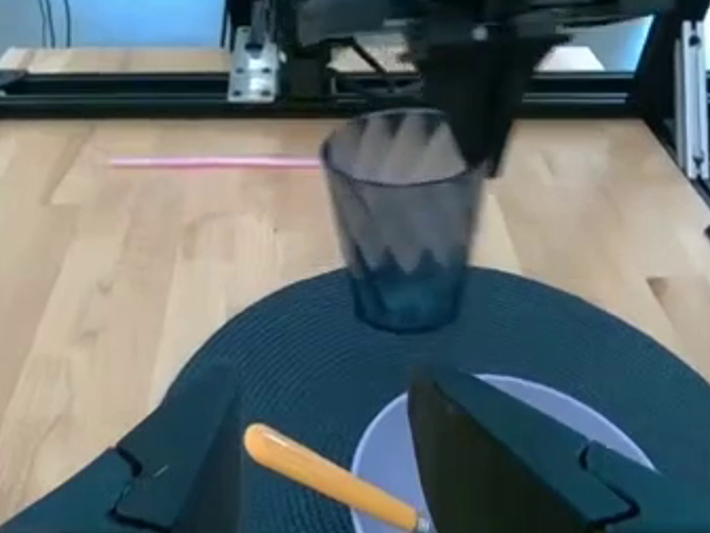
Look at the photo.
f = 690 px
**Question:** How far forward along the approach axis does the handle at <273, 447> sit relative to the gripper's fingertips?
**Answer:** 14cm

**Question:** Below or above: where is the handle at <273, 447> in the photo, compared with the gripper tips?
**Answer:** below

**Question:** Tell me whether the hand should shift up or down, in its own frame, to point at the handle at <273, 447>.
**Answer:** down

